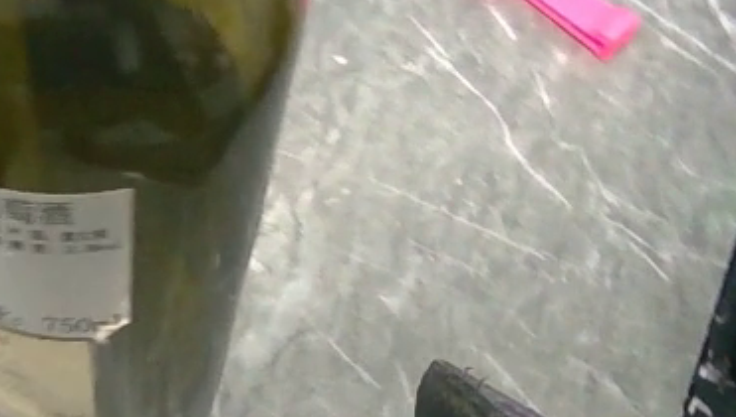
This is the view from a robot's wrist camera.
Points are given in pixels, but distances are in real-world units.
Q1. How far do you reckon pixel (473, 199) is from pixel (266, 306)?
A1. About 4.6in

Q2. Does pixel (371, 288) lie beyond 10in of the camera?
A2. Yep

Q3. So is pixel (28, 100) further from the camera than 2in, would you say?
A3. Yep

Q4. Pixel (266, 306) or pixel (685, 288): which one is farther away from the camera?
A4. Pixel (685, 288)

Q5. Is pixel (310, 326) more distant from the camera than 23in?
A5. Nope

